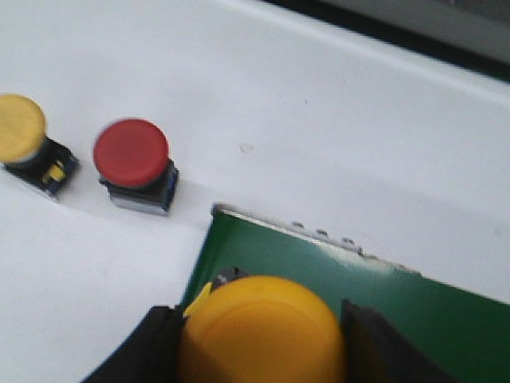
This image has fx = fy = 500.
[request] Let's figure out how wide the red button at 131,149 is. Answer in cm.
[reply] roughly 3.7 centimetres
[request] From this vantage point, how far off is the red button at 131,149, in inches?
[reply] roughly 10.2 inches
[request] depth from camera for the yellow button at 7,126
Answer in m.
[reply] roughly 0.256 metres
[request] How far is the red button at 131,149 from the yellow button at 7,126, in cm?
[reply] roughly 6.2 centimetres
